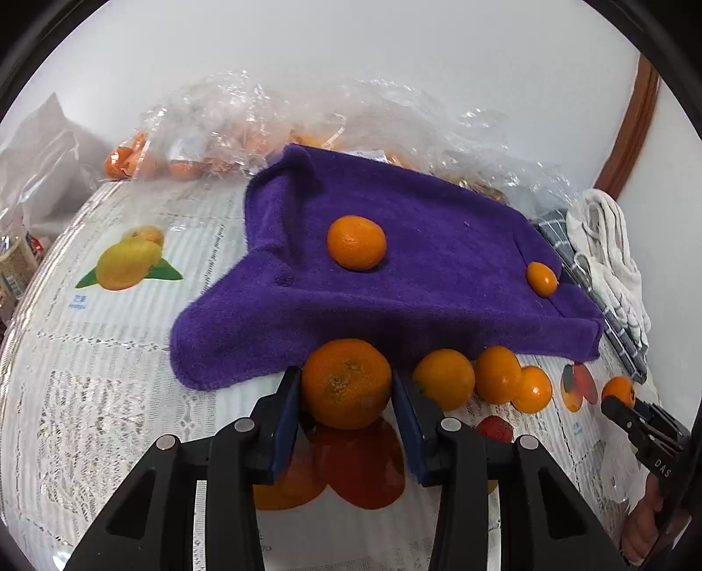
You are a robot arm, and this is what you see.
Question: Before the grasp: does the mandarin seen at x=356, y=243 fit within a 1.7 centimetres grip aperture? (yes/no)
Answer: No.

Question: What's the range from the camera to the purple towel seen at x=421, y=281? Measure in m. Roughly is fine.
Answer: 0.20 metres.

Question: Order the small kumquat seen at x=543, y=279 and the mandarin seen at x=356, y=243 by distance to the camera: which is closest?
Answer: The mandarin.

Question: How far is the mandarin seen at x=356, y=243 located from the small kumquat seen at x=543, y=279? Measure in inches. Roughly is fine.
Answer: 8 inches.

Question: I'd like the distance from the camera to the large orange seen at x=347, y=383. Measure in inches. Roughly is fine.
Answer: 4 inches.

